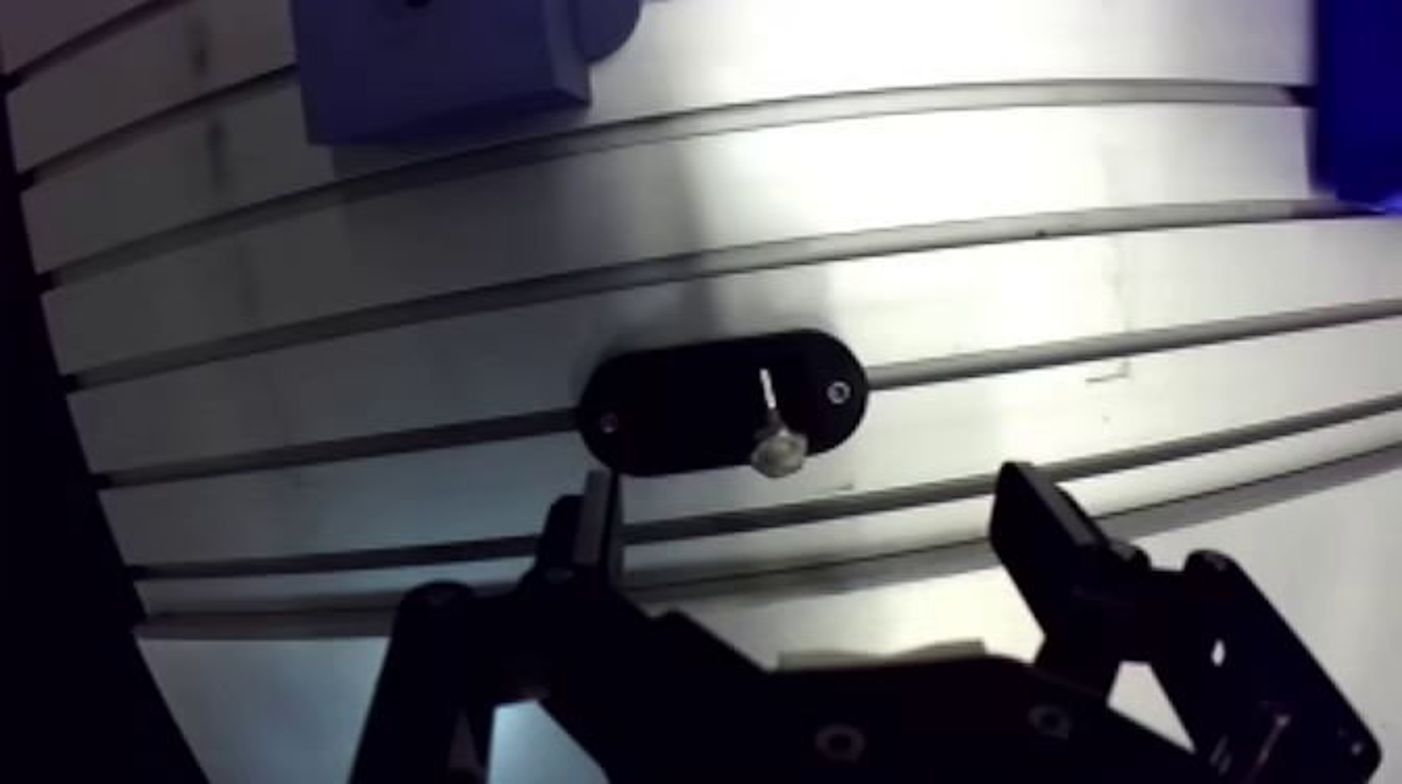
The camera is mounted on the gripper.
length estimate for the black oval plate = 0.104 m.
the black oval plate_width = 0.043 m.
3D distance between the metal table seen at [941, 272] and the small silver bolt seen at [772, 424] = 0.090 m.
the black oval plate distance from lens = 0.282 m.
